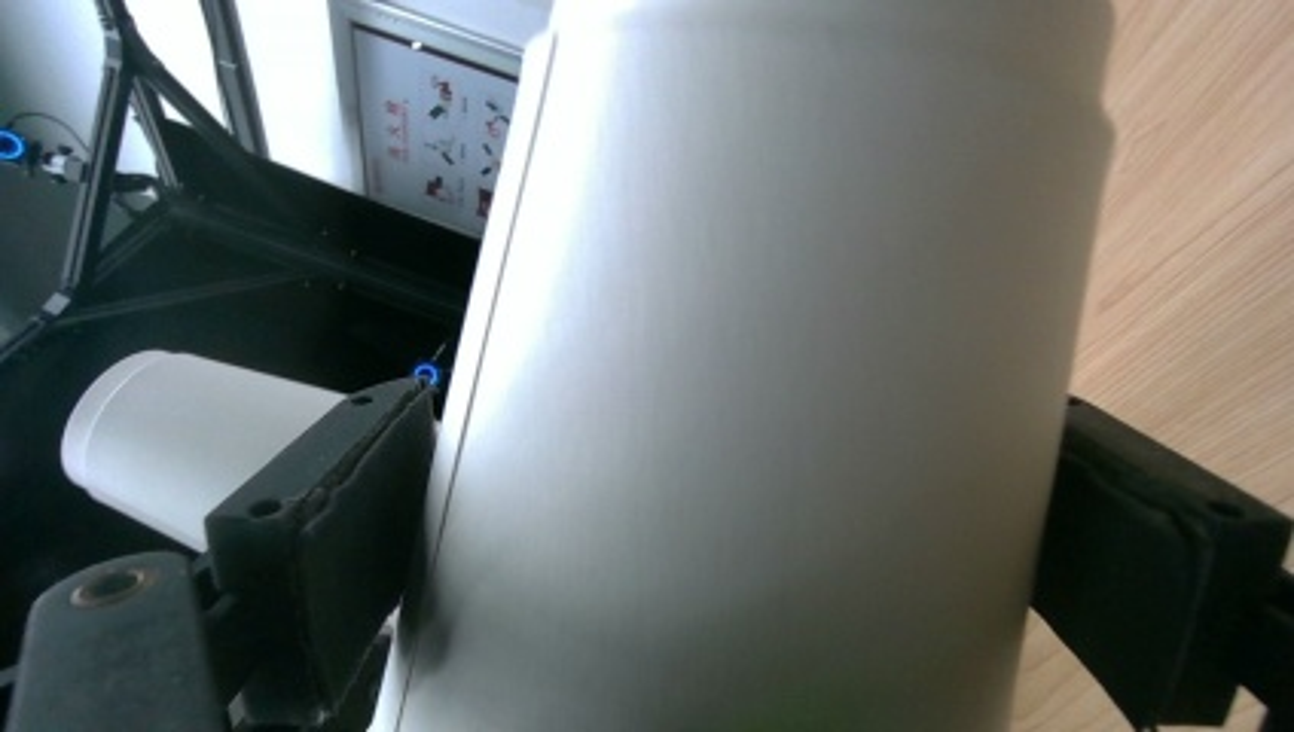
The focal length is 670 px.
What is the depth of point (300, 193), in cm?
169.8
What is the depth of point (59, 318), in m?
1.399
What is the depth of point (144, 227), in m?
1.534
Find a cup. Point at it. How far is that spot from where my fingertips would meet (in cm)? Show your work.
Where the fingertips would meet: pixel (698, 404), depth: about 11.2 cm
Cup: pixel (764, 379), depth: about 5.6 cm
Forward = object depth - fingertip depth = 5.6 - 11.2 = -5.6 cm
Right of the fingertips: about 0.1 cm
Down from the fingertips: about -0.5 cm
Distance = sqrt(forward^2 + right^2 + down^2) = sqrt((-5.6)^2 + 0.1^2 + (-0.5)^2) = 5.6 cm
